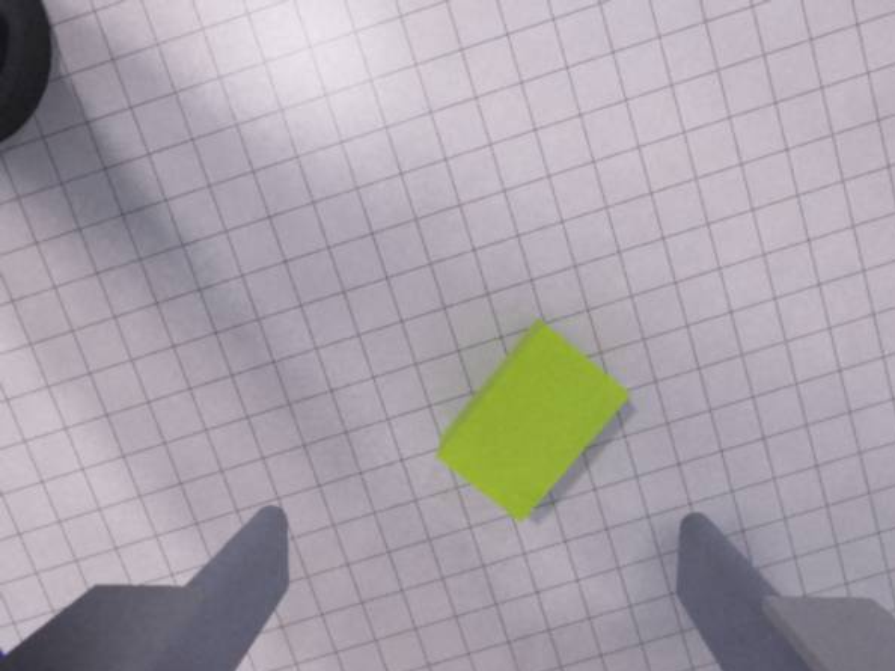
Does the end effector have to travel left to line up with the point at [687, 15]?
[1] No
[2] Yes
1
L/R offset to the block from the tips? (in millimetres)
Right by 18 mm.
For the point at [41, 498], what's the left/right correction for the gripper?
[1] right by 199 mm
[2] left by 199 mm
2
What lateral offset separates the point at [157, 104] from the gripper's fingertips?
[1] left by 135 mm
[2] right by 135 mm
1
